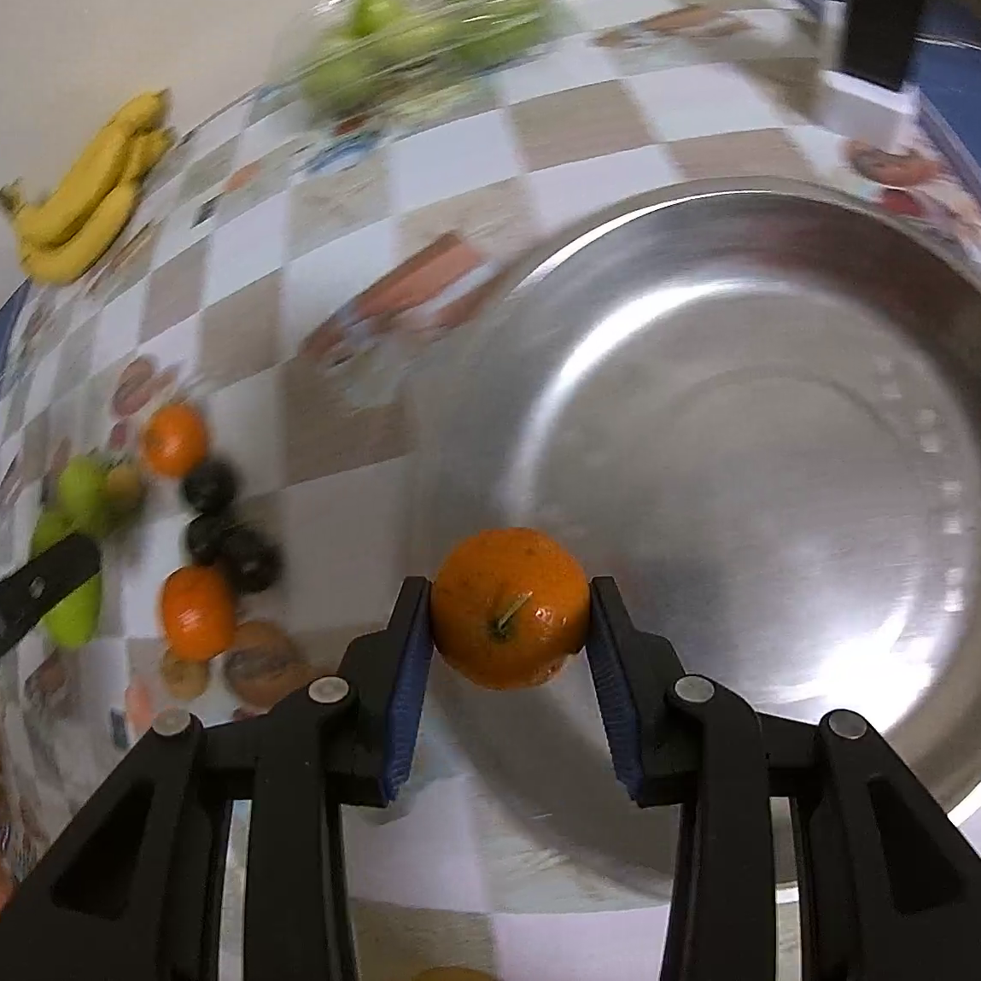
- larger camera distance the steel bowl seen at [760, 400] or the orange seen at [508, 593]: The steel bowl
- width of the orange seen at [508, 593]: 0.034 m
